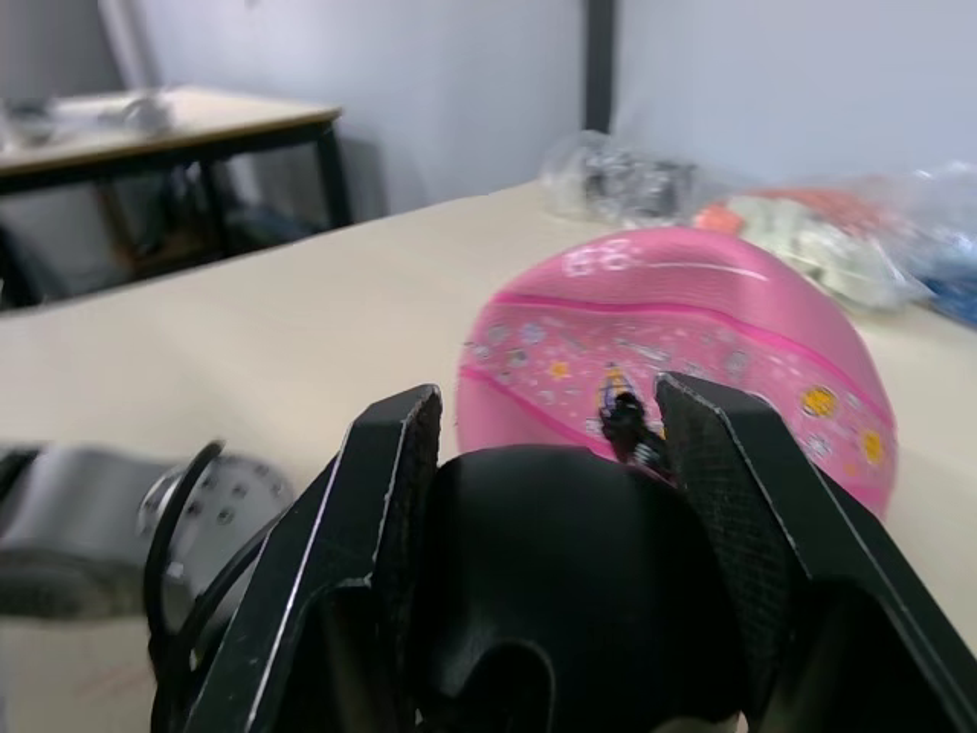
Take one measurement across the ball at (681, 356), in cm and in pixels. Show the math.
Actual span ≈ 15.5 cm
Endpoints: (475, 323), (884, 389)
Span in pixels = √((884 - 475)² + (389 - 323)²) = 414 px
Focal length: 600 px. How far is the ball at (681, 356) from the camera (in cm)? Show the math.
Distance = focal length × actual span / span in pixels = 600 × 15.5 / 414 = 22.5 cm
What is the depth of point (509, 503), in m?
0.08
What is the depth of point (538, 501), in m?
0.08
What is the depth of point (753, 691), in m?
0.06
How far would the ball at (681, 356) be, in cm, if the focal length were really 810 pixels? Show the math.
Distance = focal length × actual span / span in pixels = 810 × 15.5 / 414 = 30.3 cm
